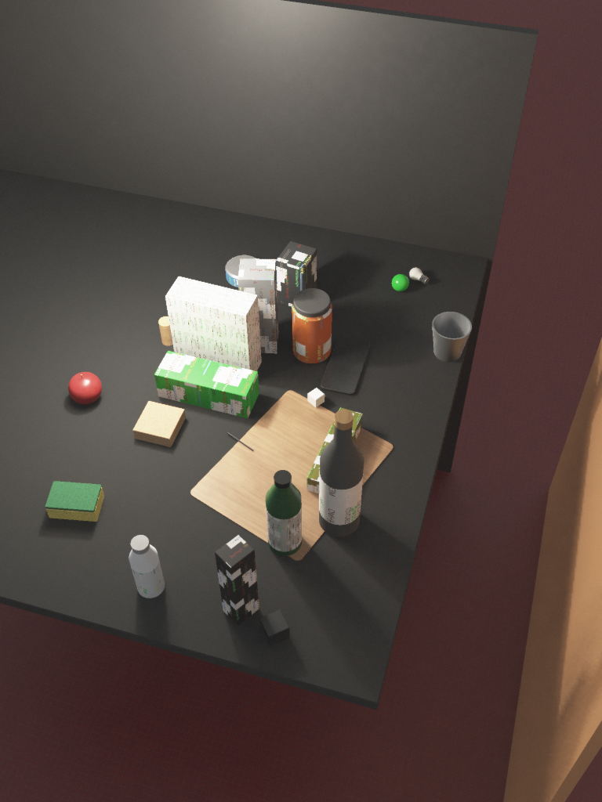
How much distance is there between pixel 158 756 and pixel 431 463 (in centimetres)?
109.6

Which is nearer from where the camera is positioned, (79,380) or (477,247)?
(79,380)

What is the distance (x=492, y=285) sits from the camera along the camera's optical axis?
11.192ft

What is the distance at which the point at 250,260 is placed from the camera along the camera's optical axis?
186.7cm

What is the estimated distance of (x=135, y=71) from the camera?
209.1cm

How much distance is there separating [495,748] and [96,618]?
120.9cm

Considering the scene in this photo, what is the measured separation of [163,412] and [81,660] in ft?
3.137

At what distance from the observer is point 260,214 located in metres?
2.299

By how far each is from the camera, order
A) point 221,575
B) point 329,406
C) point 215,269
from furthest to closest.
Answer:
point 215,269, point 329,406, point 221,575

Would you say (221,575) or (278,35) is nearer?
(221,575)

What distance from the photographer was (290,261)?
1.997 m

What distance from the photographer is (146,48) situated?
80.23 inches

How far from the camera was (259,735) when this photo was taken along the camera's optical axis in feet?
7.584

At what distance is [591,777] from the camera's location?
224.0cm

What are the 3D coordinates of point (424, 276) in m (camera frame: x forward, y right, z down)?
(2.116, 0.287, -0.288)

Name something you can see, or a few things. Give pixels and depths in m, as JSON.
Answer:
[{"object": "jar", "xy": [312, 325], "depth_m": 1.874}]

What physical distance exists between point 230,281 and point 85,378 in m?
0.447

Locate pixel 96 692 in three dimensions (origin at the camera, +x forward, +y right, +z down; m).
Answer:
(2.388, -0.537, 0.765)
